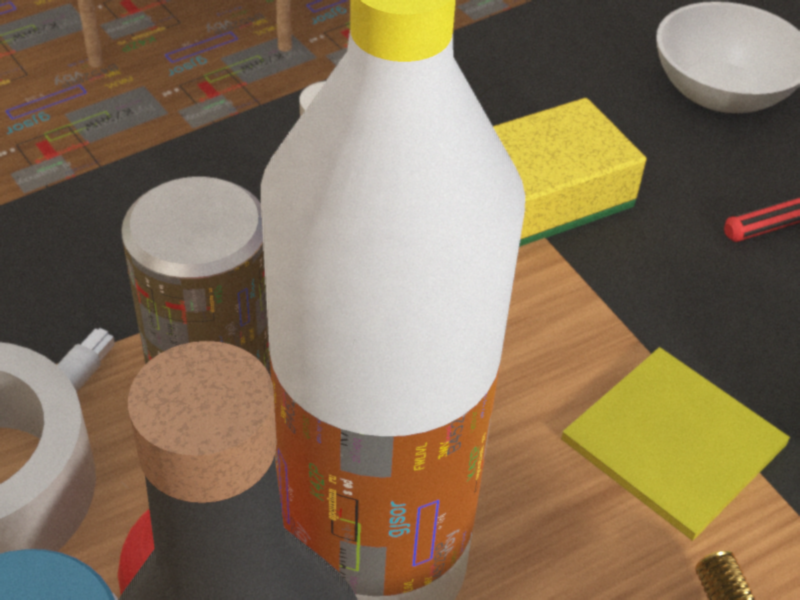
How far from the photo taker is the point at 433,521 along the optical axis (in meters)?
0.47

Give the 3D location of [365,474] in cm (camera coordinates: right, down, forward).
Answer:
(-1.3, 6.5, 43.9)

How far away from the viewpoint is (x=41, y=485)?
0.53 m

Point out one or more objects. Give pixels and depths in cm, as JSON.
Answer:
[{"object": "bottle", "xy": [389, 304], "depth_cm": 37.0}, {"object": "can", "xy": [198, 267], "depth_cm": 52.1}]

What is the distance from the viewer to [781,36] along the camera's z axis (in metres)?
0.82

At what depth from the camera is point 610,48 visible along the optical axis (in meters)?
0.85

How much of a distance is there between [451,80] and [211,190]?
226 millimetres

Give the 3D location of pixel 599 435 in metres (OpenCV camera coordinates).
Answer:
(0.103, 0.070, 0.609)

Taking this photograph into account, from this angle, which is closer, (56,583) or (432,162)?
(432,162)

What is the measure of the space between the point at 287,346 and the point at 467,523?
5.46 inches

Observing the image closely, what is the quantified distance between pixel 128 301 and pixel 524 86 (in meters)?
0.32

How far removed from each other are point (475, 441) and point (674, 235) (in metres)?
0.32

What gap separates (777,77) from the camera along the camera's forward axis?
81.9 centimetres

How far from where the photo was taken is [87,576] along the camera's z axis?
1.453 feet

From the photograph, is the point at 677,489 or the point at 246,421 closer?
the point at 246,421

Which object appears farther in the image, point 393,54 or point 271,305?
point 271,305

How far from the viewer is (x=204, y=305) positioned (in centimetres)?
53.5

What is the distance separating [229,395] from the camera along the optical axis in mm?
246
